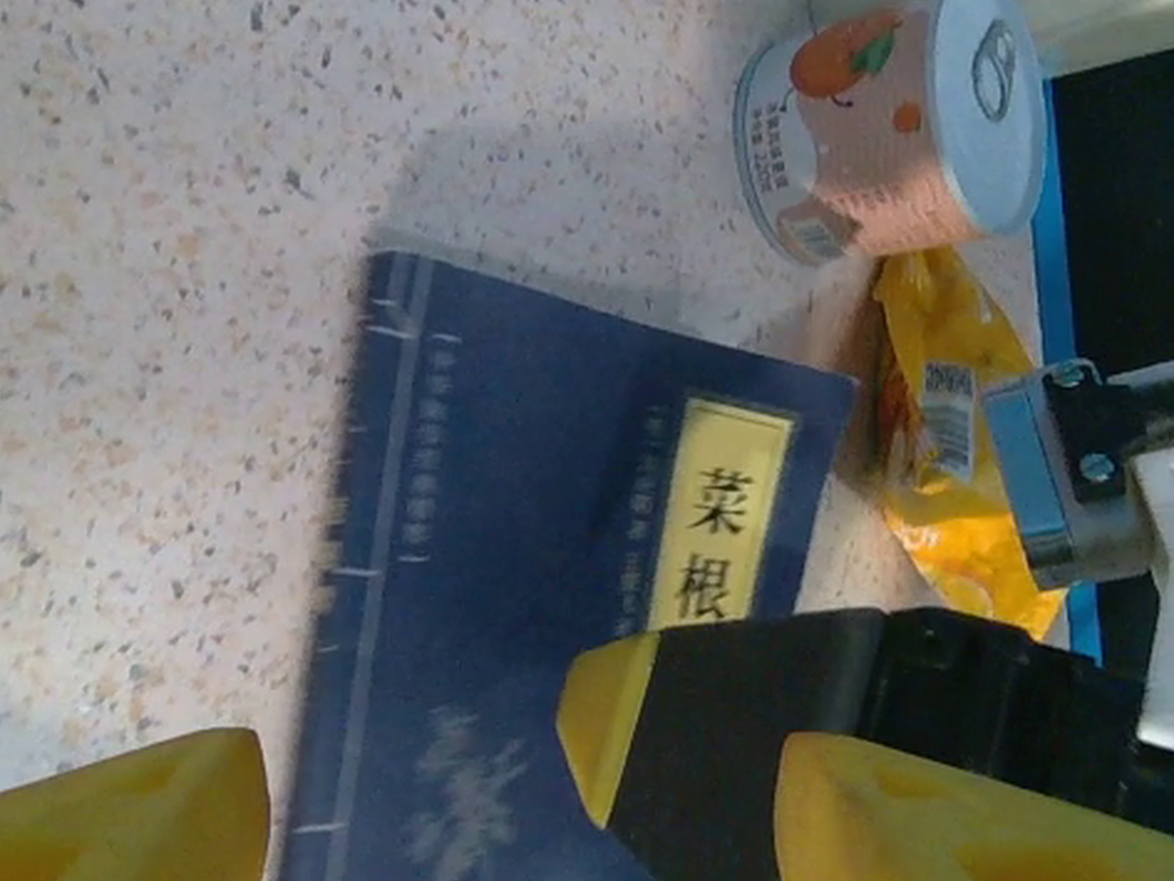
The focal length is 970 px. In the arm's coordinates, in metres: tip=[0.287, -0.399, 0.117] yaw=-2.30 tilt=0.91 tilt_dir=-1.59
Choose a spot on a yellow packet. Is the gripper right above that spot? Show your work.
Yellow packet: at (941, 408)
Where the gripper would land: (112, 653)
Gap right in the image: about 0.230 m
Gap up in the image: about 0.054 m
Image right, in the arm's axes = (cos(yaw), sin(yaw)) = (cos(-2.30), sin(-2.30)) = (-0.666, -0.746)
Image up, in the arm's axes = (-sin(yaw), cos(yaw)) = (0.746, -0.666)
Move = gap right * image right + gap up * image up = 0.230 * (-0.666, -0.746) + 0.054 * (0.746, -0.666) = (-0.113, -0.208) m
Goal = tip + move = (0.287, -0.399) + (-0.113, -0.208) = (0.174, -0.607) m
Length of the move = sqrt((-0.113)^2 + (-0.208)^2) = 0.237 m
Lined up (within 0.02 m)? 0.237 >= 0.02, so no
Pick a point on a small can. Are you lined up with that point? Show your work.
Small can: at (892, 112)
Where the gripper would land: (112, 653)
Gap right in the image: about 0.184 m
Gap up in the image: about 0.131 m
Image right, in the arm's axes = (cos(yaw), sin(yaw)) = (cos(-2.30), sin(-2.30)) = (-0.666, -0.746)
Image up, in the arm's axes = (-sin(yaw), cos(yaw)) = (0.746, -0.666)
Move = gap right * image right + gap up * image up = 0.184 * (-0.666, -0.746) + 0.131 * (0.746, -0.666) = (-0.025, -0.225) m
Goal = tip + move = (0.287, -0.399) + (-0.025, -0.225) = (0.262, -0.624) m
Length of the move = sqrt((-0.025)^2 + (-0.225)^2) = 0.226 m
Lined up (within 0.02 m)? 0.226 >= 0.02, so no
